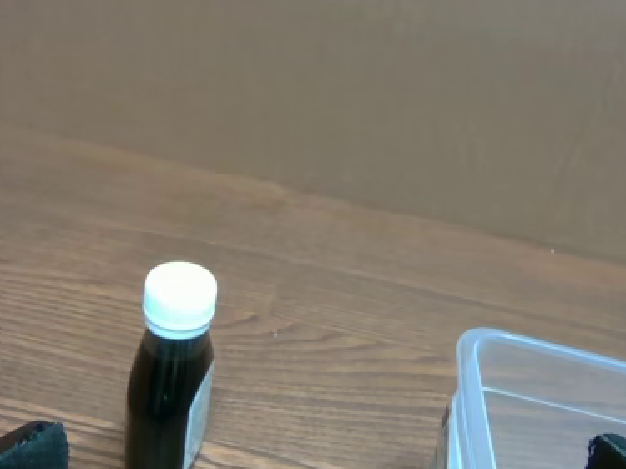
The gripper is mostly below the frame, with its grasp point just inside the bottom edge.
lateral delta fingertips to the white cap at pixel column 179, row 284
a) 59 mm to the left b) 59 mm to the right
a) 59 mm to the left
Which direction and how far sideways to align the fingertips with the dark bottle?
a) 67 mm to the left b) 67 mm to the right
a) 67 mm to the left
How far must the jaws travel forward to reach the level of the dark bottle?
a) 27 mm b) 13 mm c) 111 mm d) 55 mm
c) 111 mm
What is the depth gap between the gripper fingertips and the white cap at pixel column 179, row 284, along the approach direction only?
a) 79 mm b) 315 mm c) 198 mm d) 125 mm
d) 125 mm
